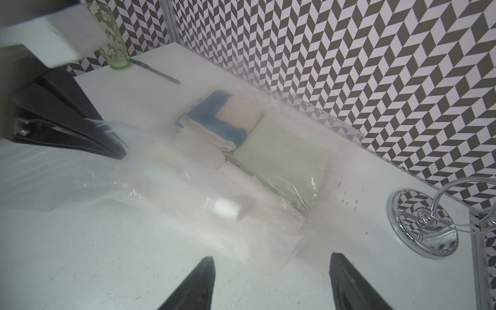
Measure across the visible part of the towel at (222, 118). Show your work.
Physical size ~ 17.7 cm
Endpoints: (194, 106), (250, 131)
Size in pixels = sqrt((250 - 194)**2 + (131 - 106)**2) = 61 px
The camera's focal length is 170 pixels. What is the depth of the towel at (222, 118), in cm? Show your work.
Distance = focal length * physical size / size in pixels = 170 * 17.7 / 61 = 49.3 cm
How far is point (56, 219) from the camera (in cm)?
30.7
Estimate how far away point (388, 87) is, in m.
0.407
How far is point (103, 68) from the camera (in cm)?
56.4
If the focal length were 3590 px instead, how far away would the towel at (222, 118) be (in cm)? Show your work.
Distance = focal length * physical size / size in pixels = 3590 * 17.7 / 61 = 1041.7 cm
